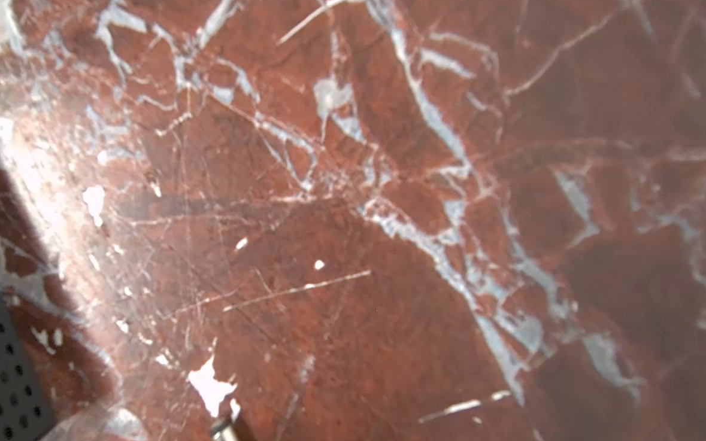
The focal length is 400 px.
- the point at [333, 374] observed depth: 9 centimetres.
- the point at [596, 341] distance from the point at [514, 79]: 6 centimetres.
- dist the point at [67, 258] to the point at [109, 18]: 5 centimetres.
- the point at [596, 341] distance from viewpoint: 11 centimetres.
- the point at [109, 18] z-depth: 9 centimetres.
- depth of the point at [514, 79]: 10 centimetres.
- depth reading for the point at [67, 258]: 8 centimetres.
- camera depth of the point at [196, 158]: 9 centimetres.
